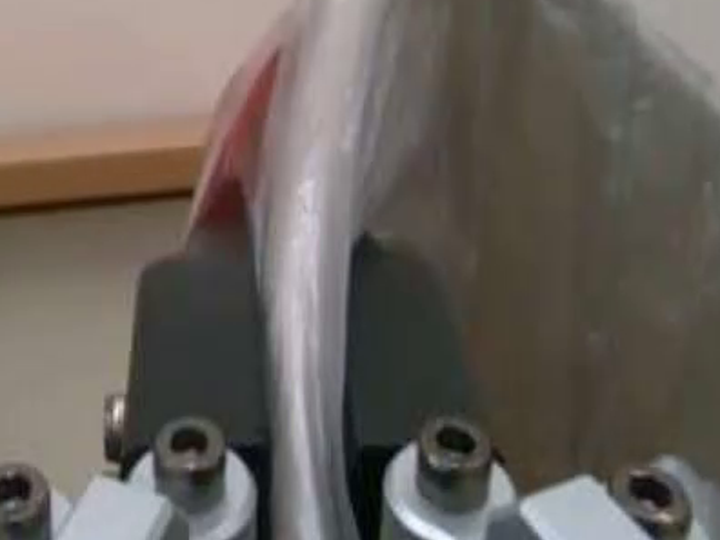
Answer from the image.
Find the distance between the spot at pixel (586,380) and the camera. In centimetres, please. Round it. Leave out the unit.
18

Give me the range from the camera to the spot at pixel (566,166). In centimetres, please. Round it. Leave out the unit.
17

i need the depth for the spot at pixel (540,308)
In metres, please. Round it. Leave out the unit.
0.18

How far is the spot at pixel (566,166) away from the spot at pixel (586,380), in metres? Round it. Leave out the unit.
0.03

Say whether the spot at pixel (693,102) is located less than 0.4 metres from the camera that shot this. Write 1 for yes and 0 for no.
1

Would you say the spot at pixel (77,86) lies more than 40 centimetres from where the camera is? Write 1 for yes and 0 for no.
1

